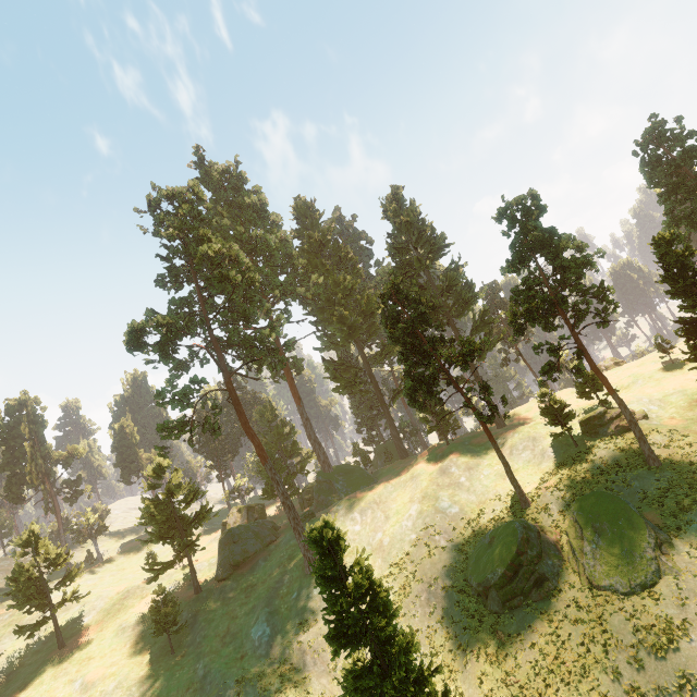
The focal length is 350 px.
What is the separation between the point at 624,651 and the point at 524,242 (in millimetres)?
28666

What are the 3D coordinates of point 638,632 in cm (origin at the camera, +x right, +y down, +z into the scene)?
(1575, 1539, 1891)

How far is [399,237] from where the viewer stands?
5975cm

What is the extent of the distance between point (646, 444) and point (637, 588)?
35.6 ft

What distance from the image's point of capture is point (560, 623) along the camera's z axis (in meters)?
22.0

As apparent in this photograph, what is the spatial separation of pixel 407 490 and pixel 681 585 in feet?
85.1

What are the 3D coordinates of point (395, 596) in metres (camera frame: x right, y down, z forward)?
(4.19, 21.89, 30.80)

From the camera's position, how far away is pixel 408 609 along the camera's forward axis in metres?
29.2

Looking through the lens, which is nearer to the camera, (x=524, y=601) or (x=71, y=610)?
(x=524, y=601)

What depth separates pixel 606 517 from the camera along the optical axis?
23188mm

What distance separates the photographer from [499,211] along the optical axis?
101ft

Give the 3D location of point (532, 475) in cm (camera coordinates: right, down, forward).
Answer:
(1833, 1267, 3481)

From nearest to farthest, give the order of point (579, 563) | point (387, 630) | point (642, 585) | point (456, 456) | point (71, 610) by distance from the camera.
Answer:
point (387, 630)
point (642, 585)
point (579, 563)
point (456, 456)
point (71, 610)

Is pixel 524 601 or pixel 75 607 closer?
pixel 524 601

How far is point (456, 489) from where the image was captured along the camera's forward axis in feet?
126

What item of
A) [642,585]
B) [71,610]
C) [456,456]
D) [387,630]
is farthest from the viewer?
[71,610]

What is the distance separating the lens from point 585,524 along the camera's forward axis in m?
23.8

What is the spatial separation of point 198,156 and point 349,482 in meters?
57.8

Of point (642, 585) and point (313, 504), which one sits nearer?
point (642, 585)

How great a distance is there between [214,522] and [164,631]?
43.2 m

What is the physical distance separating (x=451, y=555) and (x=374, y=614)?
674 inches

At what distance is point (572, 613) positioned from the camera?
71.9 ft

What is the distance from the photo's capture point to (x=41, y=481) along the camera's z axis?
2522 inches
